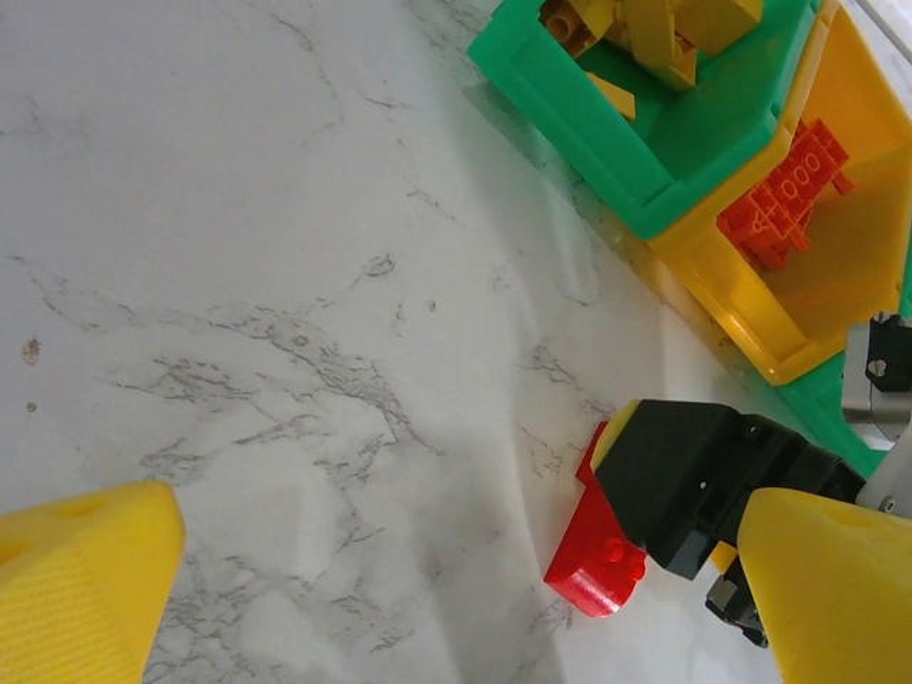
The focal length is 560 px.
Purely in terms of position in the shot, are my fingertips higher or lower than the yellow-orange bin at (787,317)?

In the shot, the fingertips appear lower than the yellow-orange bin at (787,317).

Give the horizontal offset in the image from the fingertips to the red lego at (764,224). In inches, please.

Something like 6.3 inches to the right.

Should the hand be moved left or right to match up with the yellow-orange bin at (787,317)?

For the yellow-orange bin at (787,317), it's right.

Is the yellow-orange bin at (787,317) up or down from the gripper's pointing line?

It's down.

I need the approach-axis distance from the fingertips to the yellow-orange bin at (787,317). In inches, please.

Close to 7.5 inches.

